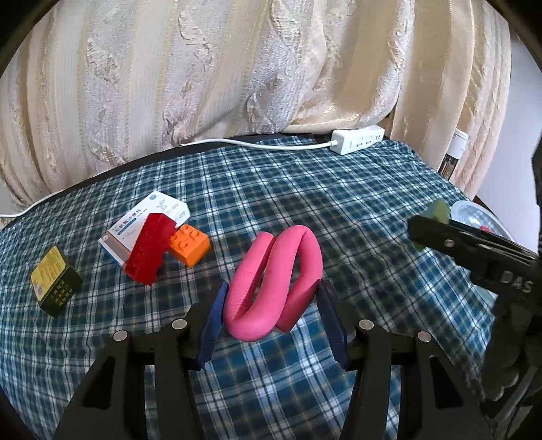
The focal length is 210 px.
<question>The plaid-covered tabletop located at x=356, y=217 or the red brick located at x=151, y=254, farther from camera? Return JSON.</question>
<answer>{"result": "plaid-covered tabletop"}</answer>
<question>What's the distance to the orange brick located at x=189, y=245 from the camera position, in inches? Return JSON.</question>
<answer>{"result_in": 7.1}</answer>
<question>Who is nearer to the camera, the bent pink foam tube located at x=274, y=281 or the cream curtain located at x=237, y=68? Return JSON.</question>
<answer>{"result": "bent pink foam tube"}</answer>
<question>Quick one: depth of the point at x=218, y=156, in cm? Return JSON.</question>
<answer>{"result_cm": 34.2}</answer>
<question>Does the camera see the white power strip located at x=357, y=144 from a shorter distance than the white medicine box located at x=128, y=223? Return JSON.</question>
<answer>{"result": false}</answer>
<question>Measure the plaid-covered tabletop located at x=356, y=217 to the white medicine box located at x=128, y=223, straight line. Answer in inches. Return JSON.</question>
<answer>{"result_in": 10.6}</answer>
